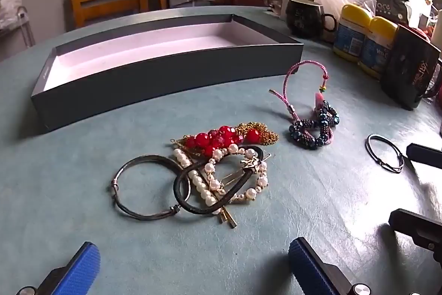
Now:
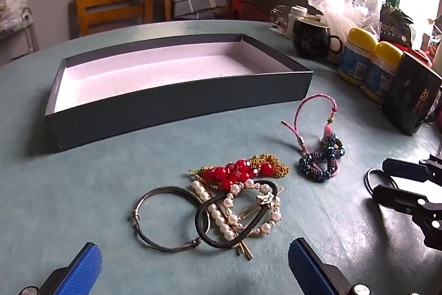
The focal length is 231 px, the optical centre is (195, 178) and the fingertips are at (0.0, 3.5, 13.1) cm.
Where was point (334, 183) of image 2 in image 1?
[328, 151]
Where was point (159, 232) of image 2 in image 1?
[137, 201]
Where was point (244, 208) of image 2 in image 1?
[228, 174]
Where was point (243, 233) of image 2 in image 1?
[224, 198]
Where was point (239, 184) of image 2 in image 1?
[222, 150]
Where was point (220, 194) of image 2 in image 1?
[202, 160]
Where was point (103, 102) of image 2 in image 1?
[87, 78]
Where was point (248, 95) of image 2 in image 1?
[236, 68]
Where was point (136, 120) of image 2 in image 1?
[121, 96]
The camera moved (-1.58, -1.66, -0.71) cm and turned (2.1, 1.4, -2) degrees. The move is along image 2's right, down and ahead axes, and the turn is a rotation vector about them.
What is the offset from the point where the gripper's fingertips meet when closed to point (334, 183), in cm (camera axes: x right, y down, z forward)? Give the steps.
Match in image 1: (328, 151)
Lens distortion: too large to triangulate
Estimated depth ≈ 17.4 cm
Right of the camera ≈ 12.0 cm
Down from the camera ≈ 0.4 cm
Offset = (right, down, depth) − fingertips = (12.0, 0.4, 17.4) − (0.0, 3.5, 13.1) = (12.0, -3.1, 4.3) cm
Between the fingers? no
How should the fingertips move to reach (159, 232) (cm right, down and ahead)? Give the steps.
Match in image 1: (137, 201)
Lens distortion: small
Corrected for the turn = (137, 201) rotated by (-2.1, -1.4, 2) degrees = (130, 208)
Shift in x = 130 − 159 = -29 px
Pixels from centre = 130 − 195 = -65 px
Depth = (focal length × move right − pixels from centre × move ahead) / shift = (231 × (-1.58) − (-65) × (-0.71)) / (-29) = (-364.98 − 46.15) / (-29) = -411.13 / (-29) = 14.2 cm
Right of the camera = (x − centre x) × depth / focal length = (159 − 195) × 14.2 / 231 = -2.2 cm
Down from the camera = (y − centre y) × depth / focal length = (232 − 178) × 14.2 / 231 = 3.3 cm
Offset = (right, down, depth) − fingertips = (-2.2, 3.3, 14.2) − (0.0, 3.5, 13.1) = (-2.2, -0.2, 1.1) cm
Between the fingers? maybe
